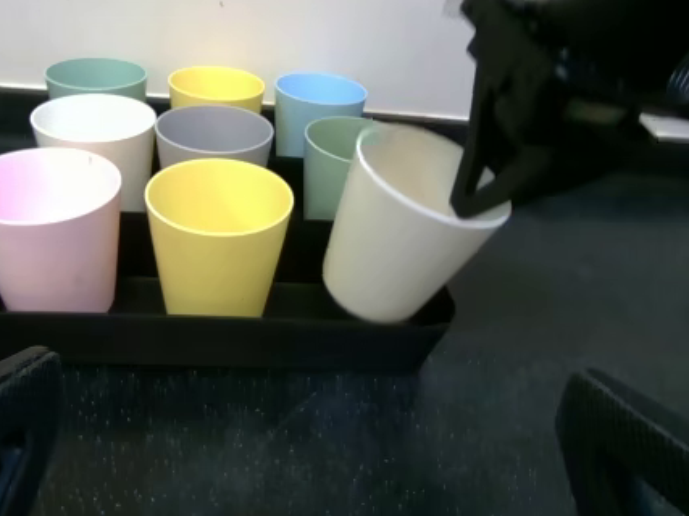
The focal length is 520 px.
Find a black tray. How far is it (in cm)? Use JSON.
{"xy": [307, 336], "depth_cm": 27.2}
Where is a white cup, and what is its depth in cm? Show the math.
Position in the image: (400, 245)
Edges: (348, 177), (453, 275)
Size in the image = sqrt((453 - 348)**2 + (275 - 177)**2) = 144 px
Real size ~ 7.1 cm
Depth = focal length * real size / size in the image = 520 * 7.1 / 144 = 25.6 cm
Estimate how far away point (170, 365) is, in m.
0.28
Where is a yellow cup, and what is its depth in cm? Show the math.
Position in the image: (218, 199)
Edges: (219, 158), (219, 315)
Size in the image = 315 - 158 = 157 px
Real size ~ 9.0 cm
Depth = focal length * real size / size in the image = 520 * 9.0 / 157 = 29.8 cm
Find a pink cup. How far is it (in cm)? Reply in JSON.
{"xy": [39, 195], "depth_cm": 29.6}
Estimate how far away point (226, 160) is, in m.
0.30
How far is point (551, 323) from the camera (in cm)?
34.8
